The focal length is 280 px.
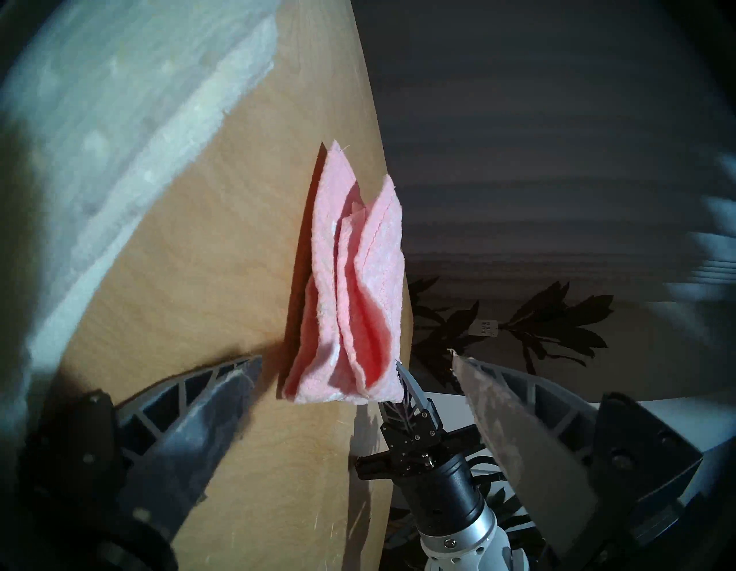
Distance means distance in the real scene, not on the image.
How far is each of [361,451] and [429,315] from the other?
103.7cm

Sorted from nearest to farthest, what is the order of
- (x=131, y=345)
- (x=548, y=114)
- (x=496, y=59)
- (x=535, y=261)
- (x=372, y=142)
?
(x=131, y=345) → (x=372, y=142) → (x=496, y=59) → (x=548, y=114) → (x=535, y=261)

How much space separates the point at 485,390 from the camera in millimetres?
88

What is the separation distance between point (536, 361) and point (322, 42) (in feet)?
4.68

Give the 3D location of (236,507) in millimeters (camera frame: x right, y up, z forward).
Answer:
(-57, -101, 109)

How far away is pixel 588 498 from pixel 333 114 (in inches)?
9.59

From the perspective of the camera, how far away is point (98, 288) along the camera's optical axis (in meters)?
0.06

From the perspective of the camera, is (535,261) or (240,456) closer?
(240,456)

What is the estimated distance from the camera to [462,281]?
55.18 inches

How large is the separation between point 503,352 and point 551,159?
0.82m

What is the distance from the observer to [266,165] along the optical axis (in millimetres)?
129

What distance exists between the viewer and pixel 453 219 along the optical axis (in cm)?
109.2

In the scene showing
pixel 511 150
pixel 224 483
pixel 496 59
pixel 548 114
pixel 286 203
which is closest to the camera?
pixel 224 483

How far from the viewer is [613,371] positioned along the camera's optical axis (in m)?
1.16

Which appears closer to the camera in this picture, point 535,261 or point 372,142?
point 372,142

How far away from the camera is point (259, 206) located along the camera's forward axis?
126mm

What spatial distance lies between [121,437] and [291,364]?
10.7 cm

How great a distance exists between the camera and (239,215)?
11.4 centimetres

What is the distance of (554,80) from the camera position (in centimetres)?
62.4

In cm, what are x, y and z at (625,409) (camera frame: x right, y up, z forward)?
(6.0, -2.9, 5.2)

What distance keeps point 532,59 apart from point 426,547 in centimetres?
99.1

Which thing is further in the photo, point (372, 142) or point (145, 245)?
point (372, 142)

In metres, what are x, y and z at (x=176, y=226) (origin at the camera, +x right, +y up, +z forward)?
(-0.061, 0.019, 0.085)
